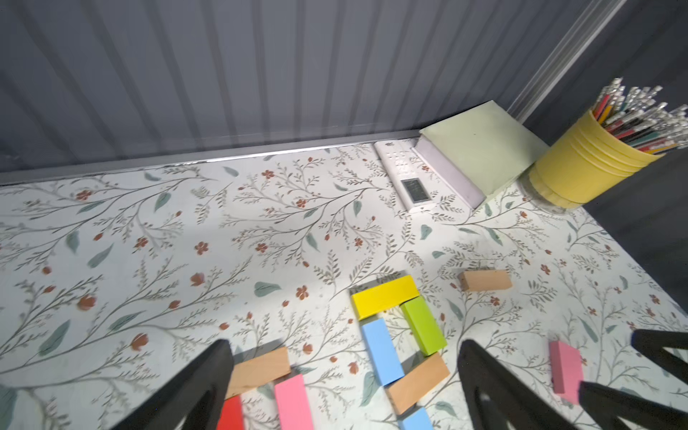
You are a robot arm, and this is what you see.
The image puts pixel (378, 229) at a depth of 0.384 m.
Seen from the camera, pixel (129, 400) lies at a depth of 0.226 m.
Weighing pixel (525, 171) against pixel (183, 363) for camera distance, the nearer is pixel (183, 363).
